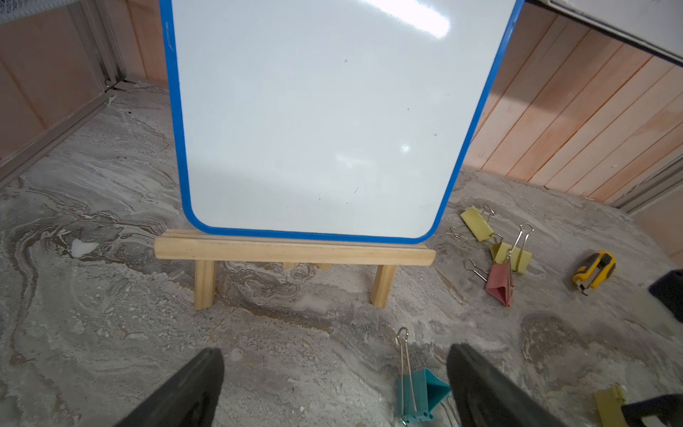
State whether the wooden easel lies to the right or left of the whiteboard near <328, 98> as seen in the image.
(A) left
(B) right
A
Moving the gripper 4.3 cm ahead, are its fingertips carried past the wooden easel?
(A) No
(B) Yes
A
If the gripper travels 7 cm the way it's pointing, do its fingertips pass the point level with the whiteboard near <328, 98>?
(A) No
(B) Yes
A
